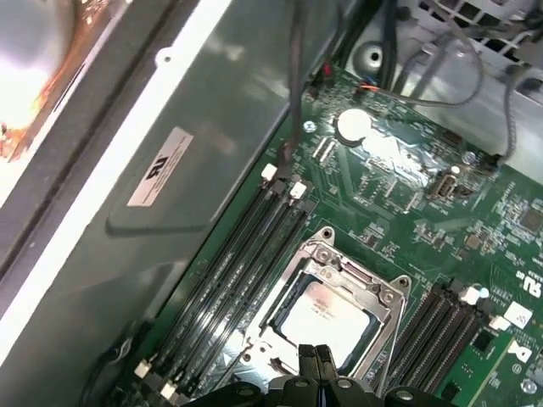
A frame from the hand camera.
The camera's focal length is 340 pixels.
Question: Tell me: point (504, 43) or point (180, 71), which is nearer the camera? Use a full sentence.
Answer: Out of point (504, 43) and point (180, 71), closest to the camera is point (180, 71).

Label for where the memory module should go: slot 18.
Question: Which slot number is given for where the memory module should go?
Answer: The memory module should go in slot 18.

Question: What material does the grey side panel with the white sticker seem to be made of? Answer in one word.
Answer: Metal

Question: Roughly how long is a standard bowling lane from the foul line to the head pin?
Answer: About 18 metres (60 feet)

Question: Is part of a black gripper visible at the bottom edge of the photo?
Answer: Yes, part of a black gripper is visible at the bottom edge.

Question: In this image, is the spot at (365, 273) over 30 centimetres away from the camera? True or false?
Answer: False

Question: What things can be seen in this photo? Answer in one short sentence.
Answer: There is a green circuit board, a processor in its socket, memory slots, cables, a grey metal case and a black gripper.

Question: I'm checking: point (337, 114) further than 10 centimetres from the camera? True or false?
Answer: True

